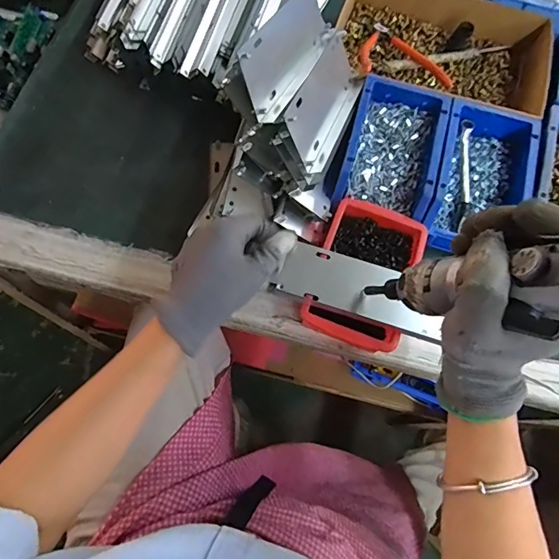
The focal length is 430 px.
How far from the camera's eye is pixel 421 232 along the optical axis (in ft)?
1.522

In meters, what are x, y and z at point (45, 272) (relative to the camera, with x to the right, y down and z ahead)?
(-0.255, -0.008, 0.469)

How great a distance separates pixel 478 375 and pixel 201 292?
21.1 centimetres

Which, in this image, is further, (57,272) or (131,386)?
(57,272)

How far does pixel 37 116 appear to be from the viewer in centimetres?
52.8

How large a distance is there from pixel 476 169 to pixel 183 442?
486 mm

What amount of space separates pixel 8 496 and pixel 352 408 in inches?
38.01

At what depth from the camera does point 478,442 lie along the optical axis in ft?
0.964

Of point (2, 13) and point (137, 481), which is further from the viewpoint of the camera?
point (2, 13)

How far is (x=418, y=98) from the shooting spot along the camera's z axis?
0.513m

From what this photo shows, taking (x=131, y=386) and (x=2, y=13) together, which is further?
(x=2, y=13)

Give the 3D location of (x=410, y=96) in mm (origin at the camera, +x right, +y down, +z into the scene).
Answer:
(156, -218, 516)

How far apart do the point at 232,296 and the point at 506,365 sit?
20.5cm

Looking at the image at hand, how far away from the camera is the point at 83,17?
1.921 feet

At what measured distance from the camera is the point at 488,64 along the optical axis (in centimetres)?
59.3

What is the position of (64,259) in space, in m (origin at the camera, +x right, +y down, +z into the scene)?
(-0.239, -0.022, 0.477)

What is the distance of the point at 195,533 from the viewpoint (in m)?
0.351

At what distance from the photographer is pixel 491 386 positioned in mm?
281

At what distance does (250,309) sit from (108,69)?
372 millimetres

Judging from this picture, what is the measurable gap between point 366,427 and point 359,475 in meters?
0.340

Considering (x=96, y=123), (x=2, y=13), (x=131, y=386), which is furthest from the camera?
(x=2, y=13)

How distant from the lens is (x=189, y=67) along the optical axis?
495 mm

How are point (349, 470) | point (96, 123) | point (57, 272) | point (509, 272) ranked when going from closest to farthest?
point (509, 272)
point (57, 272)
point (96, 123)
point (349, 470)
